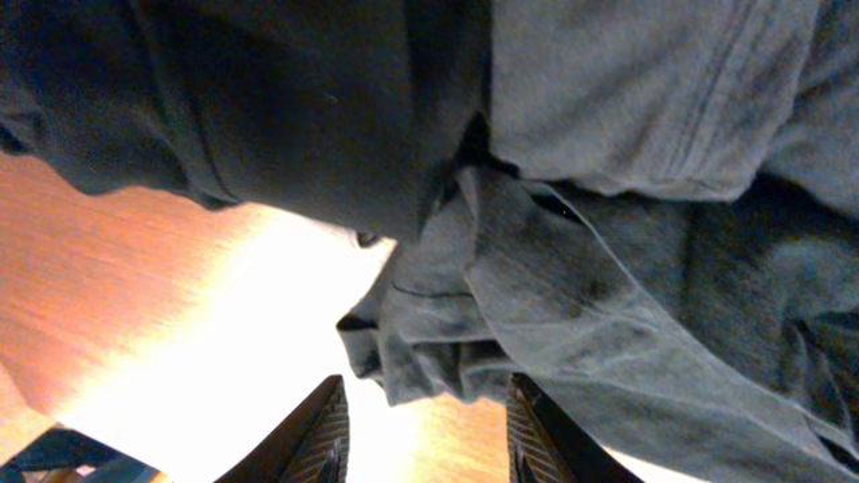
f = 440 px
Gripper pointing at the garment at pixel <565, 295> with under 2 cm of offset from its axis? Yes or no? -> No
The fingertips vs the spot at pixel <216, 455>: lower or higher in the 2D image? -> Higher
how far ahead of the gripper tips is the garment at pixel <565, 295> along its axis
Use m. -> 0.047 m
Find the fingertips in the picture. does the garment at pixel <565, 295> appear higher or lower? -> Higher
